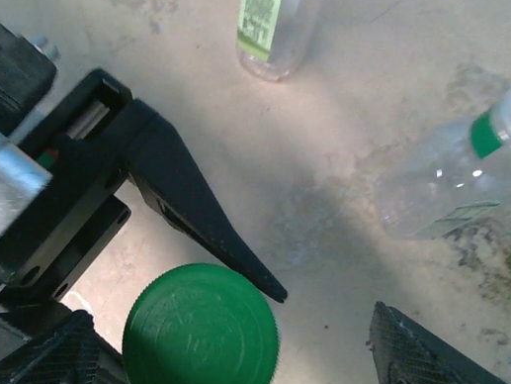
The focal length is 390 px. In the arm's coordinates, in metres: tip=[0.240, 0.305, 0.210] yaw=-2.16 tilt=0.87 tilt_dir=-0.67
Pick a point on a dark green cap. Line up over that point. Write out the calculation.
Dark green cap: pixel (201, 345)
Where the gripper would land: (233, 329)
Gap right in the image ≈ -0.008 m
Gap up in the image ≈ -0.004 m
Image right, in the arm's axes = (cos(yaw), sin(yaw)) = (cos(-2.16), sin(-2.16)) = (-0.556, -0.831)
Image up, in the arm's axes = (-sin(yaw), cos(yaw)) = (0.831, -0.556)
Move = gap right * image right + gap up * image up = -0.008 * (-0.556, -0.831) + (-0.004) * (0.831, -0.556) = (0.001, 0.009) m
New position = tip + move = (0.240, 0.305) + (0.001, 0.009) = (0.241, 0.314) m
Length of the move = sqrt(0.001^2 + 0.009^2) = 0.009 m
Lined up already (within 0.02 m)? 0.009 < 0.02, so yes
